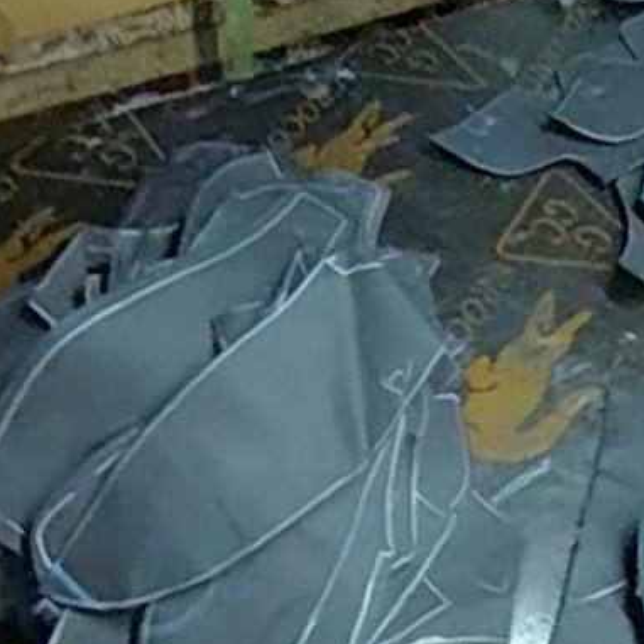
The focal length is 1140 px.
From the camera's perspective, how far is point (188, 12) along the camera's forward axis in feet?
3.862

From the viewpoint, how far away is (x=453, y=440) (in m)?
0.498

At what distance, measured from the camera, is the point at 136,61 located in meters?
1.199

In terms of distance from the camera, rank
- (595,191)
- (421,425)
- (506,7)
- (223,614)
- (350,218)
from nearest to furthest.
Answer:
(223,614), (421,425), (350,218), (595,191), (506,7)

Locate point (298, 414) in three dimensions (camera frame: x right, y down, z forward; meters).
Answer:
(-0.009, 0.036, 0.446)

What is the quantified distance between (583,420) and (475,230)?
0.127 metres

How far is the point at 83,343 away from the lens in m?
0.449

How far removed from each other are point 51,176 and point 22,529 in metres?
0.231

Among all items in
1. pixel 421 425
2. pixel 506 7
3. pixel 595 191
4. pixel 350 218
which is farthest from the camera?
pixel 506 7

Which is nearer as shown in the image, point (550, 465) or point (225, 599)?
point (225, 599)

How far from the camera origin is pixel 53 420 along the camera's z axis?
0.442m

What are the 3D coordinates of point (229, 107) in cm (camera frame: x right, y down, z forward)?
(-5.3, -12.3, 65.0)

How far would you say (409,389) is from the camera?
479 mm

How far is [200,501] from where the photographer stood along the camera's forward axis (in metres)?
0.435

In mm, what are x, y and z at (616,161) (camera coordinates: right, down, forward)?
(166, -91, 631)

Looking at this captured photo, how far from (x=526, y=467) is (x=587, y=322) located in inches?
3.81

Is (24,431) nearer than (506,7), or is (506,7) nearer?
(24,431)

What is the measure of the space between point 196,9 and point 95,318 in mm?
799

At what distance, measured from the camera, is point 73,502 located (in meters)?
0.428

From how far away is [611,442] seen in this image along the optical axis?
0.515 meters

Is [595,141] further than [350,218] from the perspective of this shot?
Yes

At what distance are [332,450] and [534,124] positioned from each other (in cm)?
29.1

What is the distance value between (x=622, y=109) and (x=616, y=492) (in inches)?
10.31
